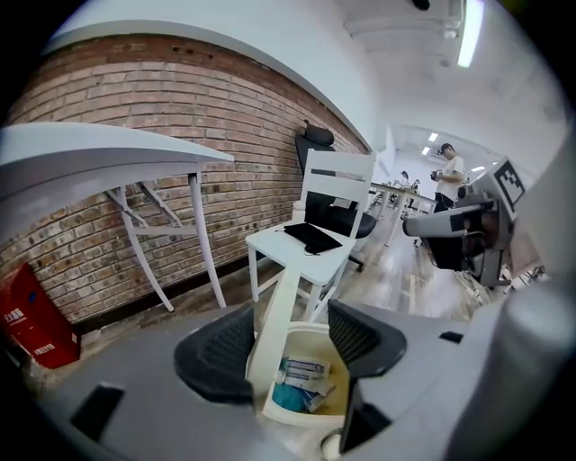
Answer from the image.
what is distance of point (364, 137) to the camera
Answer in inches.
Maybe 65.6 inches.
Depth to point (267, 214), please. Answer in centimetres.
The depth is 103.6 centimetres.
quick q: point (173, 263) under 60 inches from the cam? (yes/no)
Yes.
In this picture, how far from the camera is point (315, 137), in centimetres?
Point (315, 137) sits about 92.5 centimetres away.
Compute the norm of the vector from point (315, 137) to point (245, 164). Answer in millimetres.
roughly 598 millimetres
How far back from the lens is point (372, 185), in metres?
Approximately 1.816 metres.
